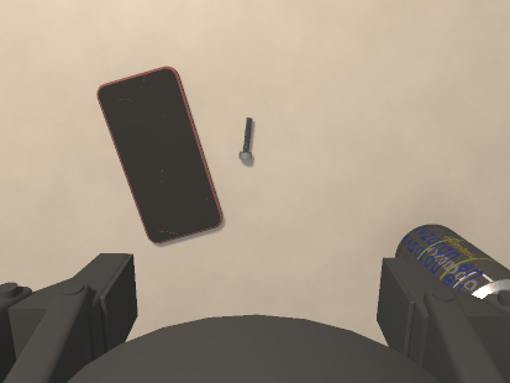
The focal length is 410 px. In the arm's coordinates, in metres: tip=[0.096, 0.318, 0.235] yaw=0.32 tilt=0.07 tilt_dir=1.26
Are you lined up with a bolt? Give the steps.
Bolt: pixel (247, 141)
Spot straight below the gripper: (248, 153)
Error right in the picture ≈ -0.001 m
Error up in the picture ≈ 0.011 m
Picture right, in the arm's axes = (cos(yaw), sin(yaw)) = (cos(0.32), sin(0.32)) = (0.949, 0.315)
Picture up, in the arm's axes = (-sin(yaw), cos(yaw)) = (-0.315, 0.949)
Move = error right * picture right + error up * picture up = -0.001 * (0.949, 0.315) + 0.011 * (-0.315, 0.949) = (-0.004, 0.010) m
Target = tip + move = (0.096, 0.318) + (-0.004, 0.010) = (0.092, 0.328) m
Length of the move = sqrt((-0.004)^2 + 0.010^2) = 0.011 m
Lined up (within 0.02 m)? 0.011 < 0.02, so yes
